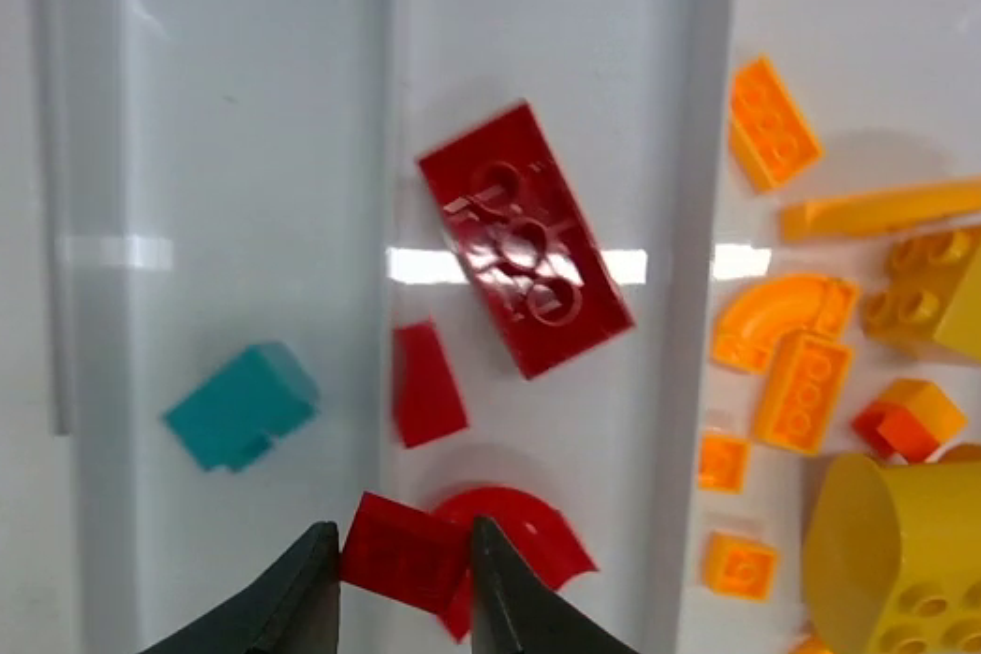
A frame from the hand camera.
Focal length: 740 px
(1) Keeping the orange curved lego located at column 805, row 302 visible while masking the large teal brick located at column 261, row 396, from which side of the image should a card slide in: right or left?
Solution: Left.
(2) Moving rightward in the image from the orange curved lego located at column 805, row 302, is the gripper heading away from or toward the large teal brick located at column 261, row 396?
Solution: Away from.
